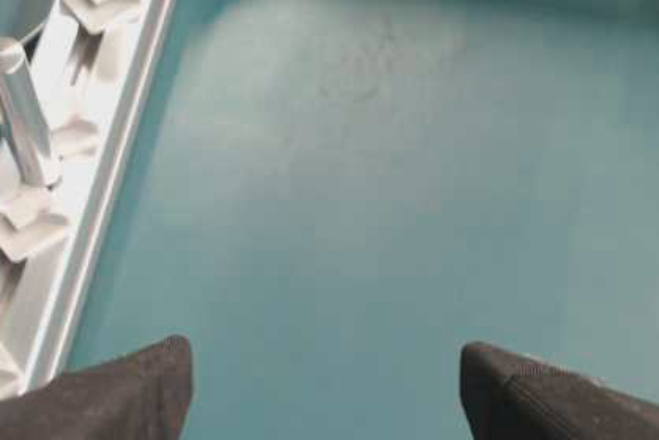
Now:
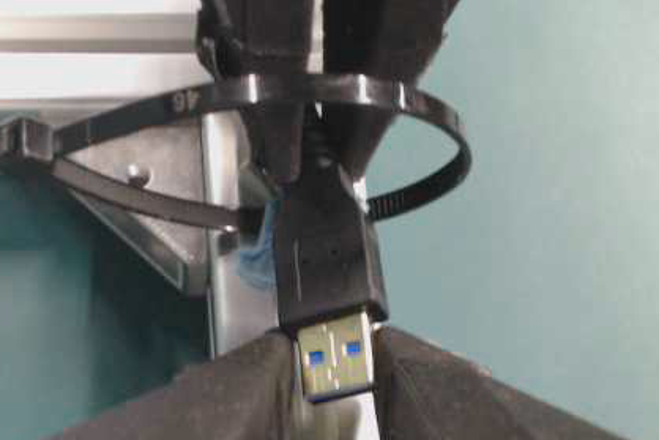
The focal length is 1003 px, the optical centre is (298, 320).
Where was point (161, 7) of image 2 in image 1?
out of view
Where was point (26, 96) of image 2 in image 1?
out of view
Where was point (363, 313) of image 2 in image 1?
out of view
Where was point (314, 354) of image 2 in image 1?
out of view
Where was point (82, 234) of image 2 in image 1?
out of view
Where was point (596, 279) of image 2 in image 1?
out of view
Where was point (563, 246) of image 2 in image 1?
out of view
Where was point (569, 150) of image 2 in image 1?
out of view
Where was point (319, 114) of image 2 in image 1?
out of view
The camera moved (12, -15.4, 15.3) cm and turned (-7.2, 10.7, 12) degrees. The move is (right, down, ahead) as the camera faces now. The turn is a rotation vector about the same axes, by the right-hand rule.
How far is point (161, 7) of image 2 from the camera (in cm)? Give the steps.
Same point in image 1: out of view, so can't triangulate
Depth ≈ 19.4 cm
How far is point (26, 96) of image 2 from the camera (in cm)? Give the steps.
Same point in image 1: out of view, so can't triangulate
Depth ≈ 18.4 cm
